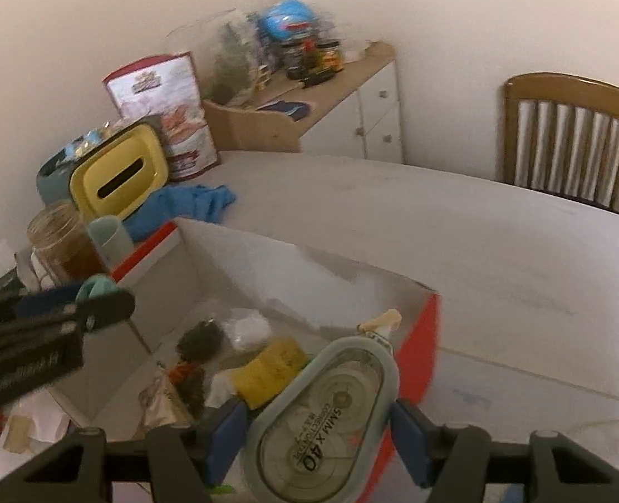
1. If I'm looking through this camera, how far away is the grey-green correction tape dispenser at (322, 427)? Roughly is fine.
13 centimetres
2. Let me know the depth of the white table at (553, 276). Roughly is fine.
41 centimetres
3. what depth is the dark scrunchie at (202, 346) at
Roughly is fine.
39 centimetres
4. What's the depth of the spot at pixel (145, 460) in this frame? Roughly is fine.
8 centimetres
5. How long would a straight line from the white table at (553, 276) to the grey-green correction tape dispenser at (322, 427) be? Roughly is fine.
38 centimetres
6. How far off is the spot at pixel (519, 321) from whoever took this picture? Roughly is fine.
37 centimetres
7. what is distance between the spot at pixel (519, 321) and the spot at pixel (130, 92)
Roughly is fine.
67 centimetres
8. distance camera the spot at pixel (130, 92)
Roughly is fine.
63 centimetres
